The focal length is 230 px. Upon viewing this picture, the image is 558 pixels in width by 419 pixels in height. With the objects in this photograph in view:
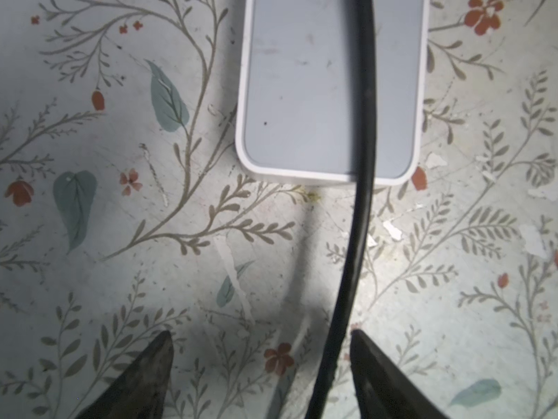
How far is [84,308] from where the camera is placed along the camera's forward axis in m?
0.10

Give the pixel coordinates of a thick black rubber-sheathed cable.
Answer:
[364,145]

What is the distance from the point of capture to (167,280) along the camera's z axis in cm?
10.4

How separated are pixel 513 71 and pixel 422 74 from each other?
65 mm

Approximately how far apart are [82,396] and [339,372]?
0.12m

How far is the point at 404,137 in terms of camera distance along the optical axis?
0.09m

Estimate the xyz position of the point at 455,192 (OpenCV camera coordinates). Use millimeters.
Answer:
(83, -7, 118)

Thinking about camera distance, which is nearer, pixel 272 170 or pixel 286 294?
pixel 272 170

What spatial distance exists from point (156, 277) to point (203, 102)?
3.07 inches

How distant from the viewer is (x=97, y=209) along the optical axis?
0.330 feet

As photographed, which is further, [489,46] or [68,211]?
[489,46]

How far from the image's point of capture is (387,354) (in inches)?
4.50

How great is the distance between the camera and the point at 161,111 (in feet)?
0.34

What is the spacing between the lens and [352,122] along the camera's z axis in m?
0.09

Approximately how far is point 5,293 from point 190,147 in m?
0.10

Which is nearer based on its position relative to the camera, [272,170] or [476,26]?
[272,170]

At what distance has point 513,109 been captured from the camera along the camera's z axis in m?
0.12

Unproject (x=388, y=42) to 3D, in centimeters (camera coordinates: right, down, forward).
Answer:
(4.1, -5.9, 9.2)
